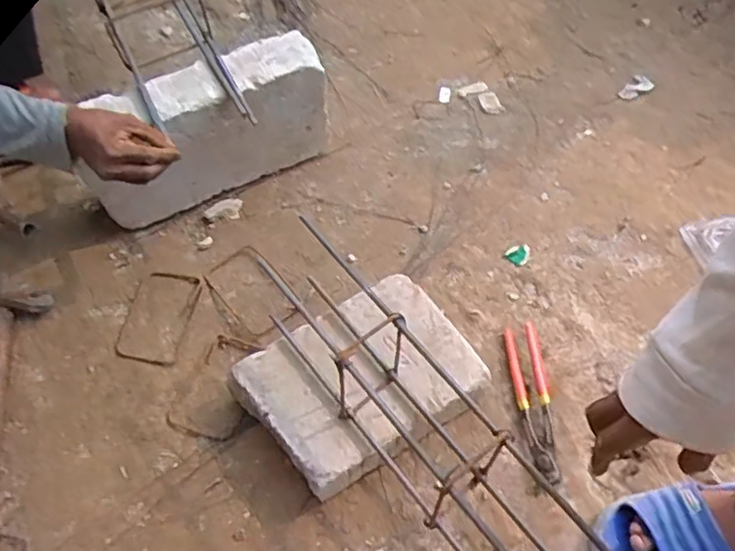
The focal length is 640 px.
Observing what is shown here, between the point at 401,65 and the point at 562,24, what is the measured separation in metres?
0.371

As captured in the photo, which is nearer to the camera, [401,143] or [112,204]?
[112,204]

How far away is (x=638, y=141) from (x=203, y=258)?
77.0 centimetres

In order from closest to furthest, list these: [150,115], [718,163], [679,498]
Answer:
[679,498], [150,115], [718,163]

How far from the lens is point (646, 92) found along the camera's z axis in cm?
121.8

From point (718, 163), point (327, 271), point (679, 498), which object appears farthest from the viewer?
point (718, 163)

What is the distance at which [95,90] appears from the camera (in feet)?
3.881

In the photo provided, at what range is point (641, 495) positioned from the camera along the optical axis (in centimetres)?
77.4

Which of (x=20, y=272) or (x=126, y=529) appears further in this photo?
(x=20, y=272)

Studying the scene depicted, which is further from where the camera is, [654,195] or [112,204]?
[654,195]

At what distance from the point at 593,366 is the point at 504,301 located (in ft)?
0.507

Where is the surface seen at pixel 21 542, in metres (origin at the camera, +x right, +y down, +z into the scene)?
(-0.411, 0.317, 0.765)

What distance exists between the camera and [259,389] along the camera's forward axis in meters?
0.798

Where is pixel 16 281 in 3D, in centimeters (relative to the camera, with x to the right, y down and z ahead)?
(-51.0, 0.9, 93.7)

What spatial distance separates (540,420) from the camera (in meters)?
0.832

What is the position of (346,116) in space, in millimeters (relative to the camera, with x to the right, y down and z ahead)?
(-38, -288, 1165)

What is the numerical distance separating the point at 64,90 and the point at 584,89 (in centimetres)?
94.9

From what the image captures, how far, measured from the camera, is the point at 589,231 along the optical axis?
40.36 inches

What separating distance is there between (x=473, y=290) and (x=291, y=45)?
0.453 m

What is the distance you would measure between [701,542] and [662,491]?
65 millimetres

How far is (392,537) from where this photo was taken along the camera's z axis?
0.771 metres

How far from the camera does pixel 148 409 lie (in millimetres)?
852

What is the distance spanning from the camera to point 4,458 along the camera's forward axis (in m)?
0.816
